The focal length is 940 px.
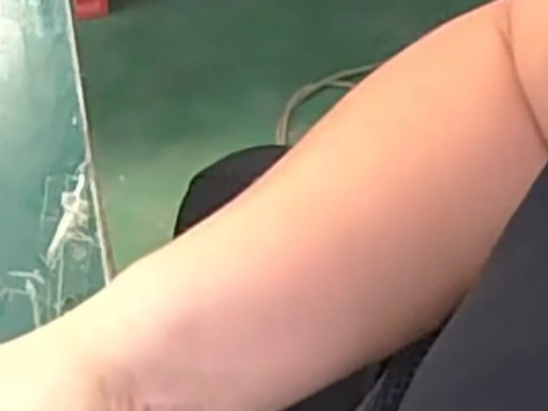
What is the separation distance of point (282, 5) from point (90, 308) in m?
1.318

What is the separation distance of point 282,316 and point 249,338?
0.013 meters

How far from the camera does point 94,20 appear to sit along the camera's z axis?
1.554 metres

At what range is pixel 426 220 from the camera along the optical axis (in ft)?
0.997

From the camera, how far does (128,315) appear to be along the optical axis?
0.262m

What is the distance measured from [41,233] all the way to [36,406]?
0.485 ft

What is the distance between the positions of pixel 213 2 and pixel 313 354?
1325 millimetres

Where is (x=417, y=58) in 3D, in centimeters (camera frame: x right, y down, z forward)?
(5.2, -5.4, 35.3)

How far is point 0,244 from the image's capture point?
363mm

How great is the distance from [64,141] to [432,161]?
0.165 m

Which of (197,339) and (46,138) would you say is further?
(46,138)

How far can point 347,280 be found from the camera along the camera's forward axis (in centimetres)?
29.4

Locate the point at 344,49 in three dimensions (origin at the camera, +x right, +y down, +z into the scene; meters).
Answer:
(0.110, -0.248, 1.528)

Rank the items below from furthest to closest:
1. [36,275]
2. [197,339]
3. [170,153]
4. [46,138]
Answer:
[170,153] → [46,138] → [36,275] → [197,339]

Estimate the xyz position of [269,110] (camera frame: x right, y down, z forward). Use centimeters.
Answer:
(-0.9, -14.7, 146.4)

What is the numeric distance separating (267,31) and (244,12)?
0.212 feet

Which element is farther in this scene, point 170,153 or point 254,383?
point 170,153

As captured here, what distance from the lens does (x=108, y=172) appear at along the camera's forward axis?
4.302 ft

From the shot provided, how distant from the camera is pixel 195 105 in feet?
4.663

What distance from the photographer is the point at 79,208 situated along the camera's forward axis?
0.376m

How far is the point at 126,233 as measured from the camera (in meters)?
1.284

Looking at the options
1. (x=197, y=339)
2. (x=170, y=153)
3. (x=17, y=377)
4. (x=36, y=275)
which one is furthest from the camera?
(x=170, y=153)

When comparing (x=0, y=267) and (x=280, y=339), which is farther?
(x=0, y=267)
